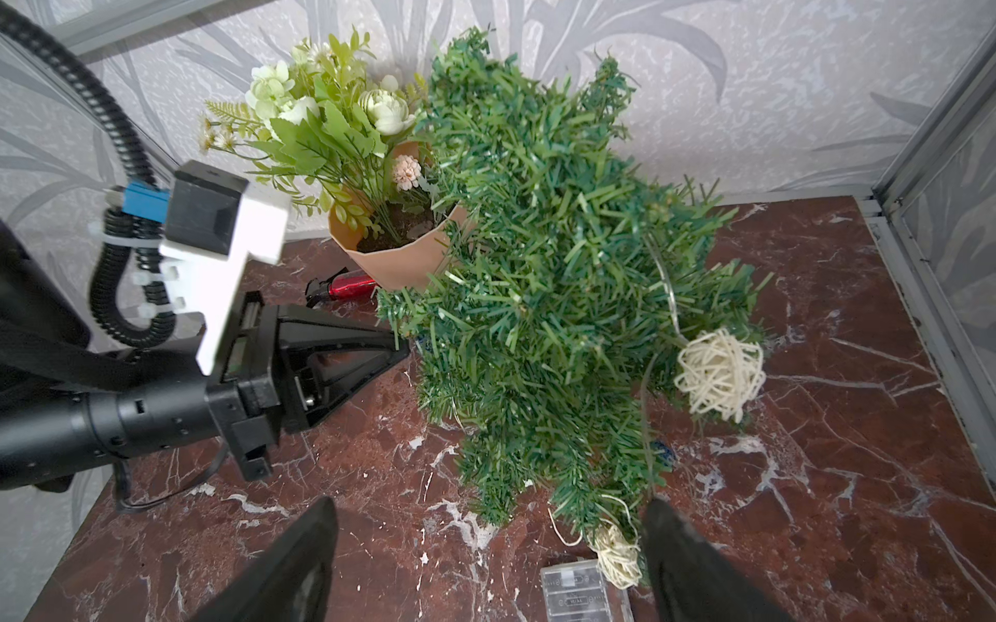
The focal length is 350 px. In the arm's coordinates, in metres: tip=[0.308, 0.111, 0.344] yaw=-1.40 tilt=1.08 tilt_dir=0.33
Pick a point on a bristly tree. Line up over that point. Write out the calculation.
Bristly tree: at (541, 327)
Spot straight below the gripper: (580, 554)
Offset right in the image ~ 0.015 m (as if seen from straight overhead; perspective puts the point's pixel left of the landing spot)
Offset up in the image ~ 0.076 m
Image right, in the arm's axes = (cos(yaw), sin(yaw)) = (cos(-1.40), sin(-1.40)) = (0.170, -0.985)
Image up, in the arm's axes = (-sin(yaw), cos(yaw)) = (0.985, 0.170)
Move = offset right * image right + offset up * image up = 0.015 * (0.170, -0.985) + 0.076 * (0.985, 0.170) = (0.077, -0.002) m
Target = tip + move = (0.308, 0.111) + (0.077, -0.002) = (0.385, 0.109) m
Length of the move = sqrt(0.077**2 + (-0.002)**2) = 0.077 m
Already lined up (within 0.02 m)? 0.077 >= 0.02, so no
